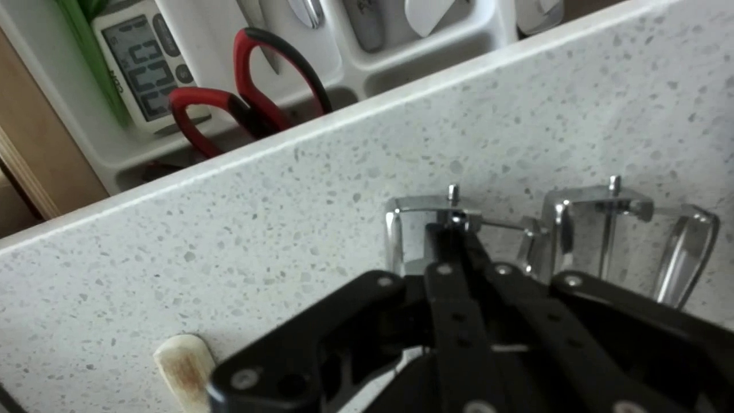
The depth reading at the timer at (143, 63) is 29.0 cm.
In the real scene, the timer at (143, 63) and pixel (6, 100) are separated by 8.1 cm, point to point.
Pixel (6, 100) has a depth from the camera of 24.8 cm.
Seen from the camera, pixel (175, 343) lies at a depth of 19.5 cm.
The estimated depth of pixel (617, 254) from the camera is 17.7 cm.
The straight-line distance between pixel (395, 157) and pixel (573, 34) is 7.5 cm.
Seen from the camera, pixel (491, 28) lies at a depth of 24.8 cm.
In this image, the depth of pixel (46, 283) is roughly 19.2 cm.
